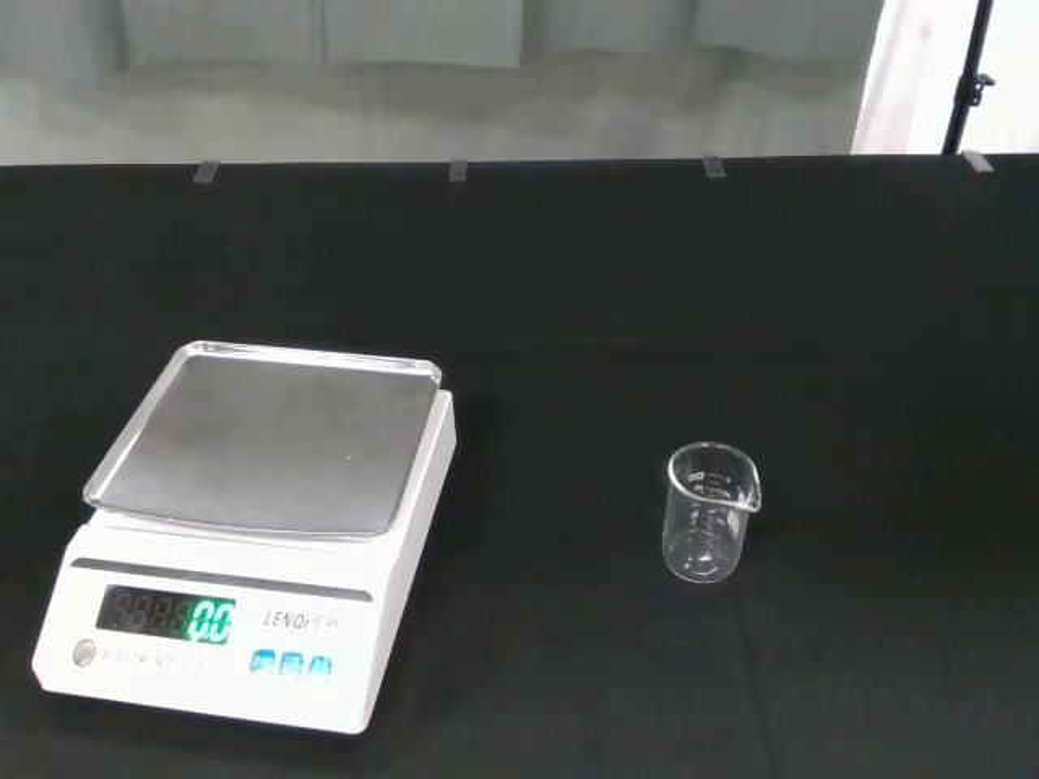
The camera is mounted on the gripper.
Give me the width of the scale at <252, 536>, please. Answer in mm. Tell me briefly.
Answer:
The span of the scale at <252, 536> from edge to edge is 198 mm.
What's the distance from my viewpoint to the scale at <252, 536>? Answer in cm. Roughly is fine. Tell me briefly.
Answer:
Along the camera's viewing axis, the scale at <252, 536> is 57 cm out.
